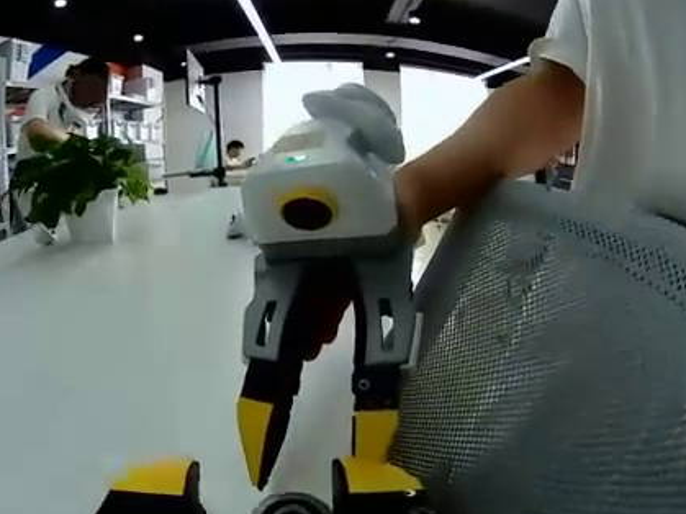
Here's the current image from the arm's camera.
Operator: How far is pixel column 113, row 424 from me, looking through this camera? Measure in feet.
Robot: Maybe 0.6 feet.
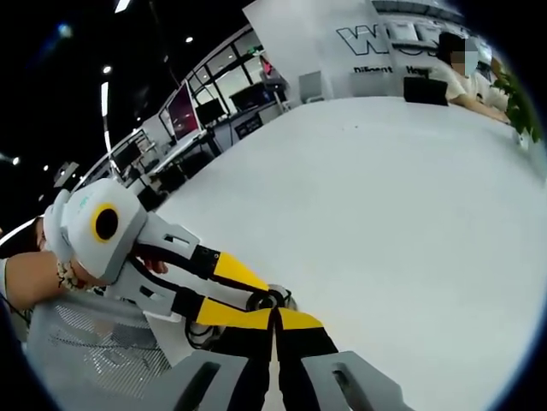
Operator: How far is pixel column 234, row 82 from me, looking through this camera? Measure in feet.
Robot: Maybe 9.7 feet.
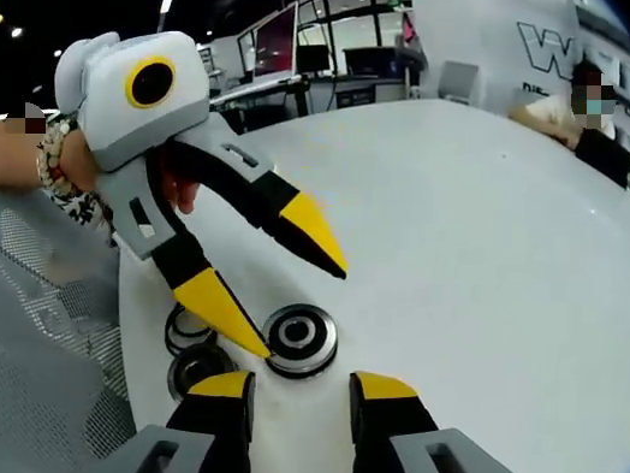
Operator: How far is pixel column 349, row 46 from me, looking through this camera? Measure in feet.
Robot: Maybe 10.1 feet.
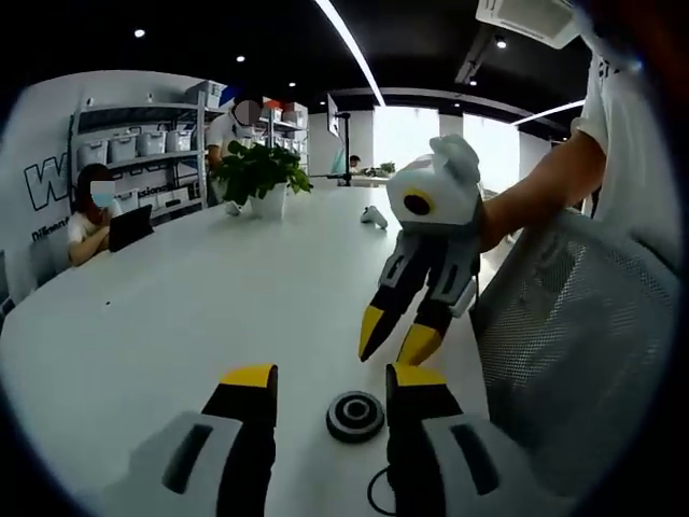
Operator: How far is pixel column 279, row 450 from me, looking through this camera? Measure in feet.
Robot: Maybe 0.4 feet.
